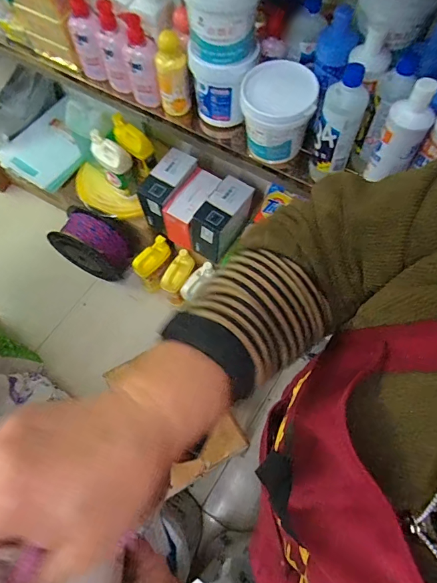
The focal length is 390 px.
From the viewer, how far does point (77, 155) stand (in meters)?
1.375

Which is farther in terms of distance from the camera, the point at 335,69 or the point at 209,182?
the point at 209,182

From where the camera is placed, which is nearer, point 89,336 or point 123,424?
point 123,424

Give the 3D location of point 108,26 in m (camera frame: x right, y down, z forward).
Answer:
(-0.207, -0.499, 0.741)

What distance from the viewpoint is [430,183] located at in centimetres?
26.4

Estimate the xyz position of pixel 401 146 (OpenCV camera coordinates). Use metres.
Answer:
(0.266, -0.211, 0.572)

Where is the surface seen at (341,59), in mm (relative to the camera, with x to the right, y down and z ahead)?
(196, -372, 630)

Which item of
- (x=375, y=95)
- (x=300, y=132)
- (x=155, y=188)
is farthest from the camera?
(x=155, y=188)

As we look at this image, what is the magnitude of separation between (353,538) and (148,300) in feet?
4.262

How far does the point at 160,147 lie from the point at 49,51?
1.448 ft

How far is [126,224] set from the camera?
4.405 ft

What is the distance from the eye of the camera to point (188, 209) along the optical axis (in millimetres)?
1165

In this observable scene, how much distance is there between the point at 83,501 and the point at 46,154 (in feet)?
4.785

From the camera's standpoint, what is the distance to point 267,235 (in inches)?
12.14

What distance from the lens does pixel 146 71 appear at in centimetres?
73.6

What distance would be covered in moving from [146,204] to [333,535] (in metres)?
1.092

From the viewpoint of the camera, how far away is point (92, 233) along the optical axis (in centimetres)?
130.6

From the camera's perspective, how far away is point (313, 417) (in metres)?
0.269

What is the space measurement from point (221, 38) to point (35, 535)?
26.76 inches

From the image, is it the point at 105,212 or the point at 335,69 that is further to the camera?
the point at 105,212

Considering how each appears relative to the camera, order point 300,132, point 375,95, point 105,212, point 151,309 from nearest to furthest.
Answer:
point 375,95 < point 300,132 < point 105,212 < point 151,309

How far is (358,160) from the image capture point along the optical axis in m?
0.690

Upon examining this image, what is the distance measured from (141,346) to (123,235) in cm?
43.1
